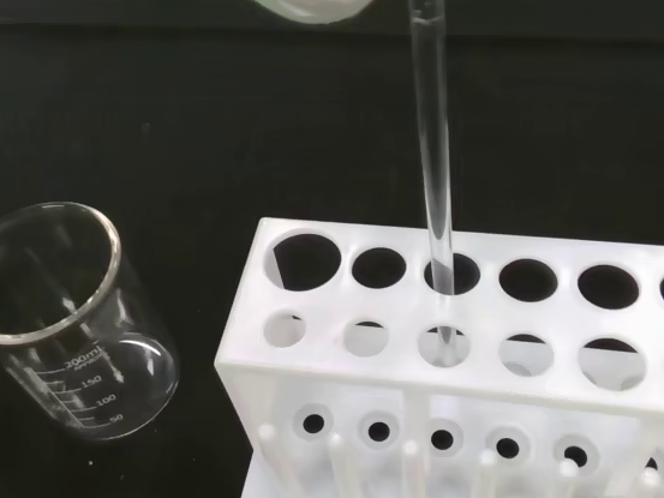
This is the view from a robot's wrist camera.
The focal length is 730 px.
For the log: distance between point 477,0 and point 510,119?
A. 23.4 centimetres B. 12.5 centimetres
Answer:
B. 12.5 centimetres
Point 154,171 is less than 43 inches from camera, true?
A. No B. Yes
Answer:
B. Yes
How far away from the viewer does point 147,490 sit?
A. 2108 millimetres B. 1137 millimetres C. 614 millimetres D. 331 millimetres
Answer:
D. 331 millimetres
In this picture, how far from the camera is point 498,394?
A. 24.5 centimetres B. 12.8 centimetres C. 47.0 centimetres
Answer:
A. 24.5 centimetres
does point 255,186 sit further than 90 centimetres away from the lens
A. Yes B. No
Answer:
B. No
